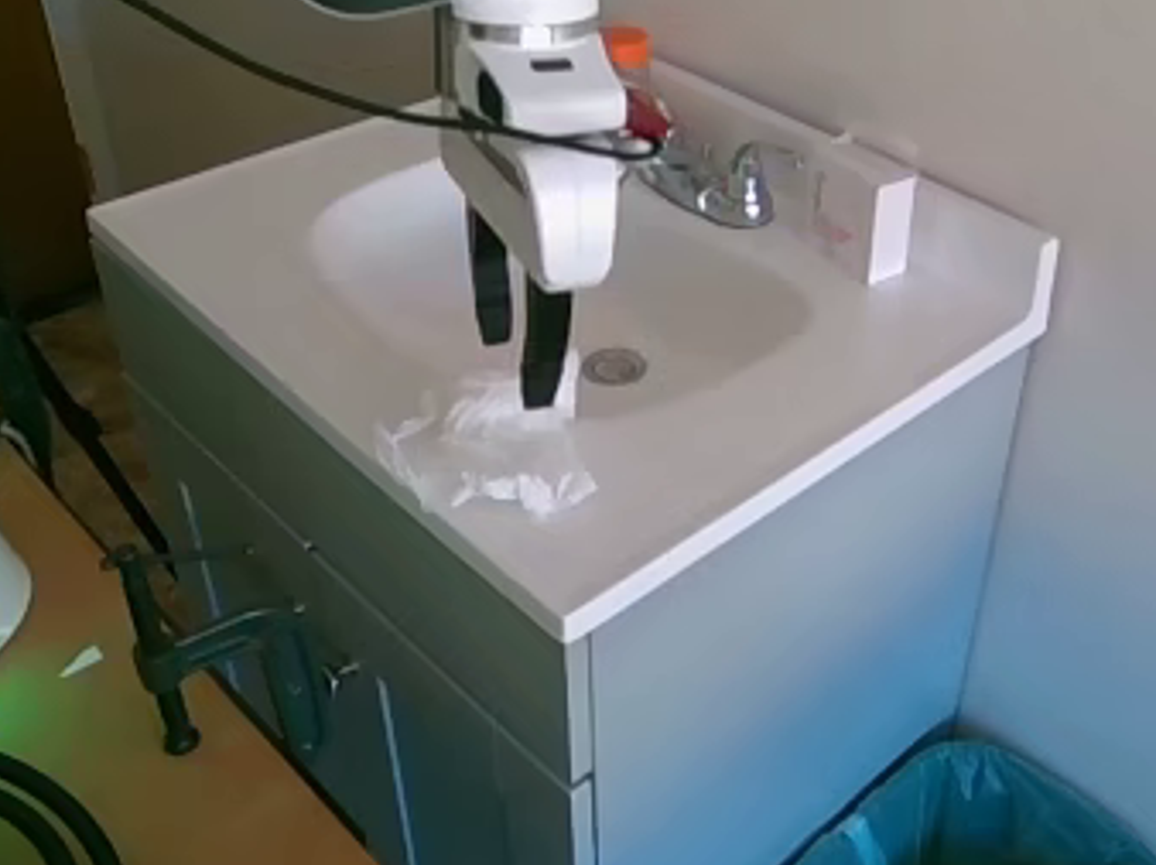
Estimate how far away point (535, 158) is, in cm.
66.6
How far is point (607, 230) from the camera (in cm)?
69.0
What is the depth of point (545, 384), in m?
0.772
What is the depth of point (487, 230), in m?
0.814
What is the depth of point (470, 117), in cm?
72.6
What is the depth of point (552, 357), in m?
0.762
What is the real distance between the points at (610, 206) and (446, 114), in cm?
18.4
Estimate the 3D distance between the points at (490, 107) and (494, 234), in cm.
14.9
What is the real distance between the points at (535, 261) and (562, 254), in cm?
1.9
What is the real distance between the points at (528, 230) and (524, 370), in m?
0.100
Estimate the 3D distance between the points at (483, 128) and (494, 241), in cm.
11.1
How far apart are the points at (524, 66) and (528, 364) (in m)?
0.171
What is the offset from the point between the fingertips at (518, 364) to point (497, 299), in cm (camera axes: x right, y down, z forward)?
-1.6, -4.0, 2.1
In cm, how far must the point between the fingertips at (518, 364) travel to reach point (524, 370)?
5.3
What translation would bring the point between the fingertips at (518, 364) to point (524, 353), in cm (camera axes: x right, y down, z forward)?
1.2, -0.7, -5.7
